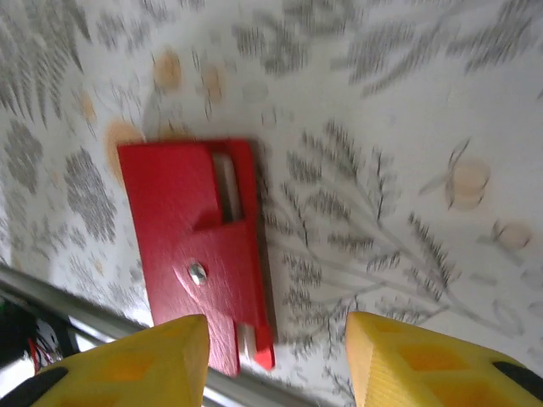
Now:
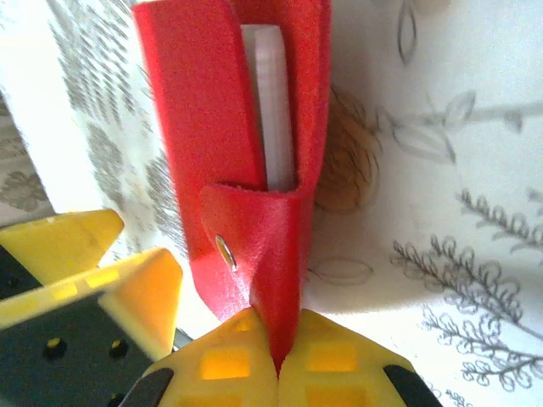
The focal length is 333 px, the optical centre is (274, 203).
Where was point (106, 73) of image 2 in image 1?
[39, 86]
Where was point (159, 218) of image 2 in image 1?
[72, 198]
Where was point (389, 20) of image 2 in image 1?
[202, 101]
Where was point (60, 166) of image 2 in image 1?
out of view
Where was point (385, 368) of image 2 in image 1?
on the gripper
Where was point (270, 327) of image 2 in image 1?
on the gripper
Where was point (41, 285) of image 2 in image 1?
out of view
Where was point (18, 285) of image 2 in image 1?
out of view
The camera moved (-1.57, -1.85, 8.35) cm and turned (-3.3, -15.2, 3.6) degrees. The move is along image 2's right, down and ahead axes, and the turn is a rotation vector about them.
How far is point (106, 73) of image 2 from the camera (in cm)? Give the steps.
Same point in image 1: (39, 86)
Lens distortion: small
Corrected for the turn = (39, 86) rotated by (3.3, 15.2, -3.6) degrees = (143, 92)
Disparity in x = 143 - 106 = 37 px
Pixels from centre = 143 - 274 = -131 px
Depth = (focal length * move right - pixels from centre * move ahead) / disparity = (333 * (-1.57) - (-131) * 8.35) / 37 = (-522.81 - (-1093.85)) / 37 = 571.04 / 37 = 15.4 cm
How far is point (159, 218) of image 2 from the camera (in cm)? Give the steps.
Same point in image 1: (72, 198)
Lens distortion: small
Corrected for the turn = (72, 198) rotated by (3.3, 15.2, -3.6) degrees = (178, 189)
Disparity in y = 189 - 218 = -29 px
Pixels from centre = 189 - 203 = -14 px
Depth = (focal length * move down - pixels from centre * move ahead) / disparity = (333 * (-1.85) - (-14) * 8.35) / (-29) = (-616.05 - (-116.9)) / (-29) = -499.15 / (-29) = 17.2 cm
